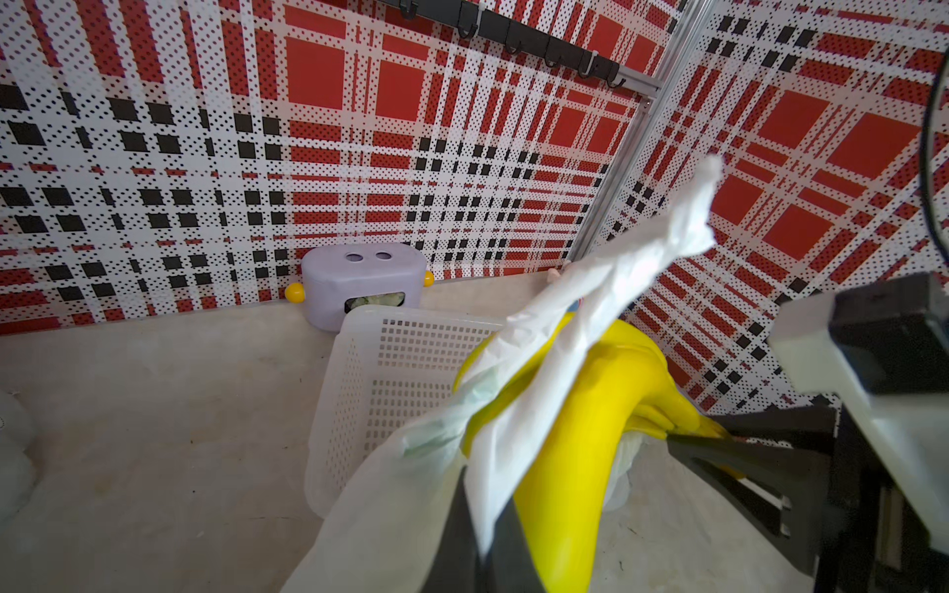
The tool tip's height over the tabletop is 349 mm.
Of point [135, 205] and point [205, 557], point [205, 557] is lower.
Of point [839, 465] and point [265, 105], point [839, 465] is higher.
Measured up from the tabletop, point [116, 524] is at 0 mm.
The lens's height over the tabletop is 443 mm.
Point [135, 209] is 151 mm above the tabletop.
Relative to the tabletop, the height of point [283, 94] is 309 mm.
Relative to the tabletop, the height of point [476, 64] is 396 mm.
